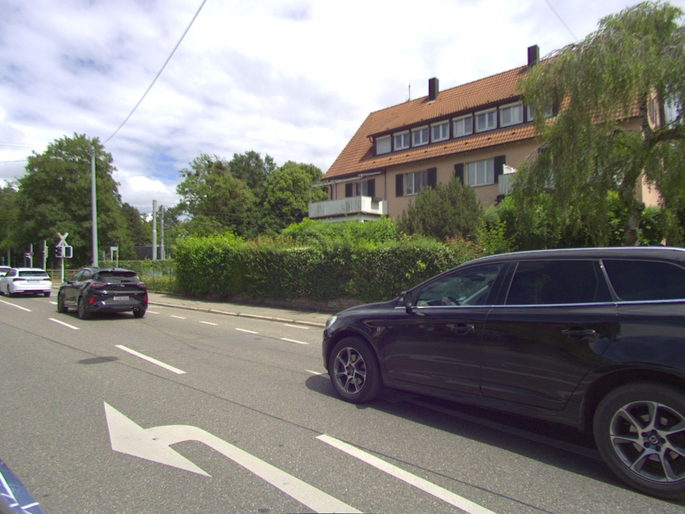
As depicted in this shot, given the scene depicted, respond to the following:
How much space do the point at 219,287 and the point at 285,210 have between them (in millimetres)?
43395

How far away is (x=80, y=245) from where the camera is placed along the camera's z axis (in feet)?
167

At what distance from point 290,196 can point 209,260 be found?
45.6 metres

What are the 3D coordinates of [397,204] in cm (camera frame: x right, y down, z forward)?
(319, -295, 2503)

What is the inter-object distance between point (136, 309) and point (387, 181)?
1682 cm

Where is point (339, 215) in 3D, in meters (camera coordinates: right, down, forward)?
(-0.19, -2.34, 24.54)

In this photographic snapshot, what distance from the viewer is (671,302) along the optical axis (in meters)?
2.84

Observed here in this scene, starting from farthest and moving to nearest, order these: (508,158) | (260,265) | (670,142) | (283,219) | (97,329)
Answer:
1. (283,219)
2. (508,158)
3. (260,265)
4. (97,329)
5. (670,142)

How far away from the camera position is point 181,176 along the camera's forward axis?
58.2 metres

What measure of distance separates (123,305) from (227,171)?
175 ft

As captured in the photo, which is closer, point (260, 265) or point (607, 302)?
point (607, 302)

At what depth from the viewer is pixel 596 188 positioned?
10.3m

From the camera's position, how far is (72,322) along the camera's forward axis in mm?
10924

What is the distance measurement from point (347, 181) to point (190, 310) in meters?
14.9

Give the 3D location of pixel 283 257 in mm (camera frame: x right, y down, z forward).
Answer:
(-2079, 4, 15044)

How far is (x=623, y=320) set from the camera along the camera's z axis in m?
2.98

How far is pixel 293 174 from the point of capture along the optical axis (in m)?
62.9

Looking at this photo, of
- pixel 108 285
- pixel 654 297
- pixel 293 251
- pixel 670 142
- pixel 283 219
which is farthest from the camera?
pixel 283 219

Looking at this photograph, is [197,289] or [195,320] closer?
[195,320]

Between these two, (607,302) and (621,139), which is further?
(621,139)

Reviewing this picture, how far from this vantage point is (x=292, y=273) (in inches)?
581

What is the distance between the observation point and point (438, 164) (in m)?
23.3

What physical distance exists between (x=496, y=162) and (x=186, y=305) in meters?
15.7
